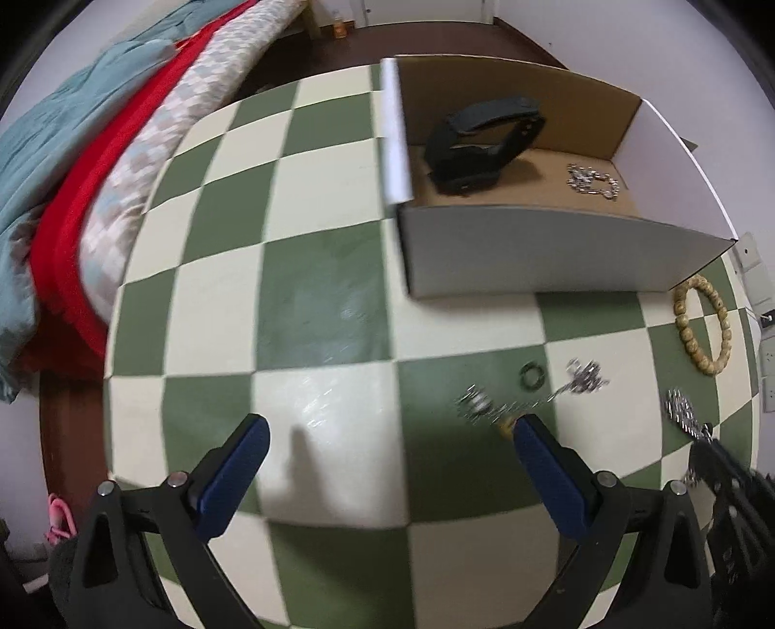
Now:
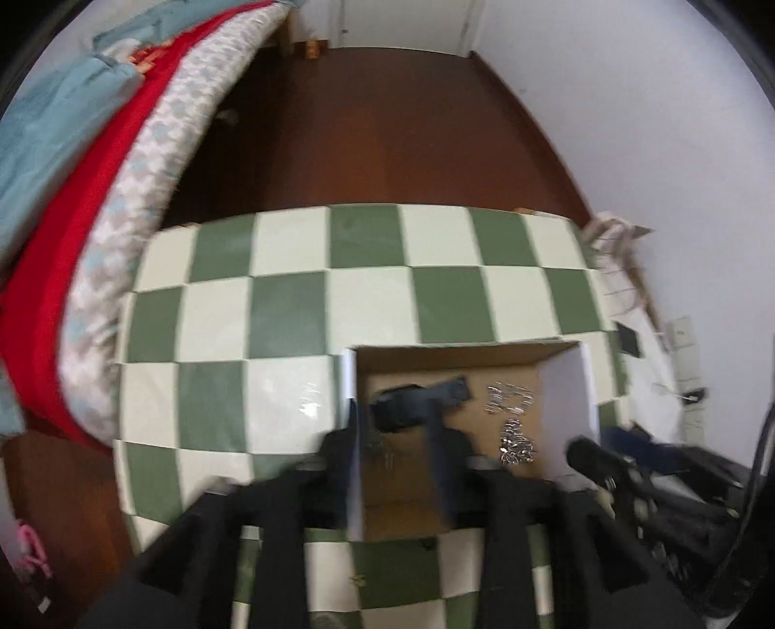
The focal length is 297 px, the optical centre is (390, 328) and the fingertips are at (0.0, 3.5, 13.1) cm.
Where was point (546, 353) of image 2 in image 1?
[618, 139]
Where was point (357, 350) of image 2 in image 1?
[399, 65]
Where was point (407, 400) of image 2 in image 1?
[466, 112]
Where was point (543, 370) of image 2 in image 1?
[620, 160]
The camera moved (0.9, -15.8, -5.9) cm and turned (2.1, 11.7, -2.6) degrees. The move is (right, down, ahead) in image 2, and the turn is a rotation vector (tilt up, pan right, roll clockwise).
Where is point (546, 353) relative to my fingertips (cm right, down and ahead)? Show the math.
In image 1: (618, 139)
Lens distortion: too large to triangulate
Depth ≈ 22.7 cm
Right of the camera ≈ 13.2 cm
Down from the camera ≈ 2.1 cm
From the fingertips = (right, down, depth) − fingertips = (13.2, 2.1, 22.7) − (0.0, 3.5, 13.1) = (13.2, -1.4, 9.6) cm
Between the fingers? no
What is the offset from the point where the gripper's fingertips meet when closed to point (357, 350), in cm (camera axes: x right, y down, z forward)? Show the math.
In image 1: (399, 65)
Lens distortion: too large to triangulate
Depth ≈ 18.4 cm
Right of the camera = (x − centre x) × depth / focal length = (357 − 390) × 18.4 / 297 = -2.0 cm
Down from the camera = (y − centre y) × depth / focal length = (350 − 328) × 18.4 / 297 = 1.4 cm
From the fingertips = (right, down, depth) − fingertips = (-2.0, 1.4, 18.4) − (0.0, 3.5, 13.1) = (-2.0, -2.1, 5.3) cm
Between the fingers? no
